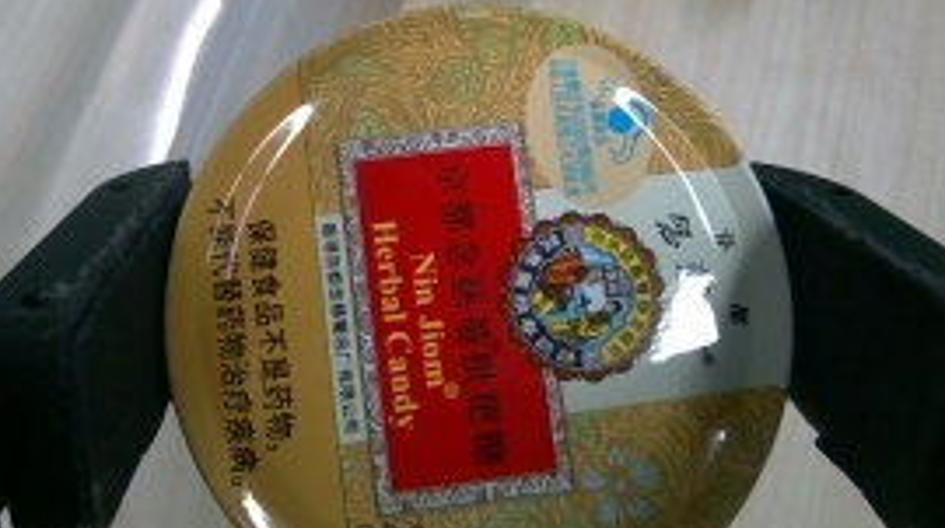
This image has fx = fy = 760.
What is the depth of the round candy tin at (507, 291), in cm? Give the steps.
Physical size ≈ 6.7 cm
Opposite edges: (169, 291), (785, 291)
Size in pixels = 785 - 169 = 616 px
Depth = focal length × physical size / size in pixels = 760 × 6.7 / 616 = 8.3 cm
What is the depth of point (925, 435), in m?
0.07
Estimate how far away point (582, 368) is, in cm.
8.0
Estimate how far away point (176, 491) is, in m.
0.22
